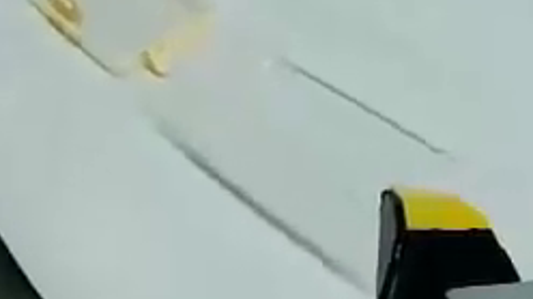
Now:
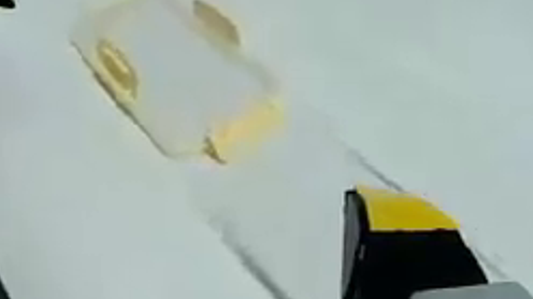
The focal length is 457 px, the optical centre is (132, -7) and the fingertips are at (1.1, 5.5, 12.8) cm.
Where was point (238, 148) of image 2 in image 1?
[174, 61]
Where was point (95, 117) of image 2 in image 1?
[48, 52]
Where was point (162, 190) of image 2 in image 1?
[108, 103]
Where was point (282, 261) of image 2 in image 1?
[221, 152]
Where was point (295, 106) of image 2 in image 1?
[228, 27]
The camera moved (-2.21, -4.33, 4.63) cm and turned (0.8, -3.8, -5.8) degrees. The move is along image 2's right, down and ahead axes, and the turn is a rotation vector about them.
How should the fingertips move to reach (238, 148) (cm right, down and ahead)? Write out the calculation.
In image 1: (174, 61)
Lens distortion: too large to triangulate
Depth by eye ≈ 29.1 cm
Right of the camera ≈ 7.2 cm
Down from the camera ≈ 10.4 cm
From the fingertips = (right, down, depth) - fingertips = (7.2, 10.4, 29.1) - (1.1, 5.5, 12.8) = (6.1, 4.9, 16.3) cm
Between the fingers? no
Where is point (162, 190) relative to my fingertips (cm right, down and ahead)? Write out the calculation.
In image 1: (108, 103)
Lens distortion: too large to triangulate
Depth by eye ≈ 26.8 cm
Right of the camera ≈ 1.9 cm
Down from the camera ≈ 12.4 cm
From the fingertips = (right, down, depth) - fingertips = (1.9, 12.4, 26.8) - (1.1, 5.5, 12.8) = (0.8, 6.9, 14.0) cm
Between the fingers? no
